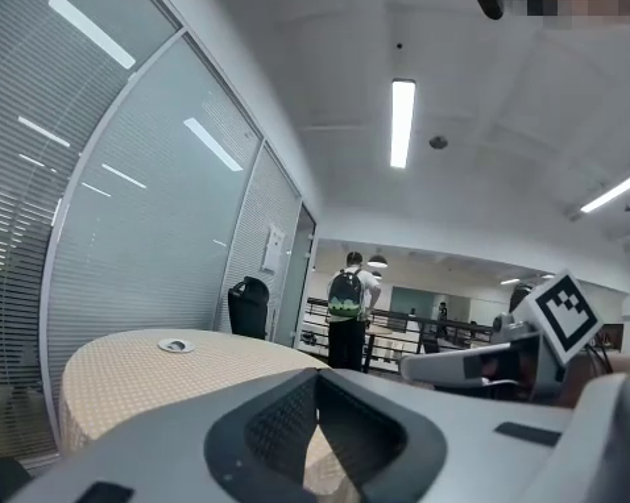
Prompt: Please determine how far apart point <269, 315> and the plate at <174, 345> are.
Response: 148.6 cm.

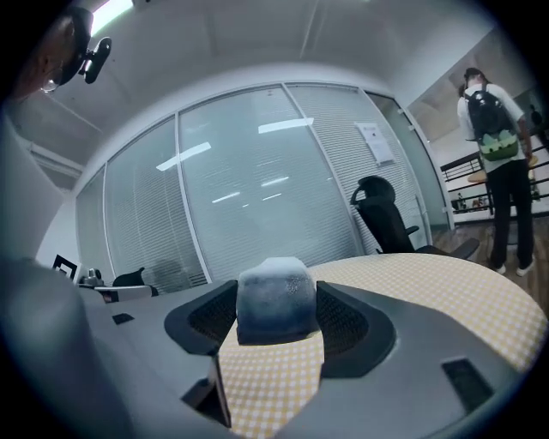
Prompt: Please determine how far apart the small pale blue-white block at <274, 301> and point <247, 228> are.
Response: 75.4 cm.

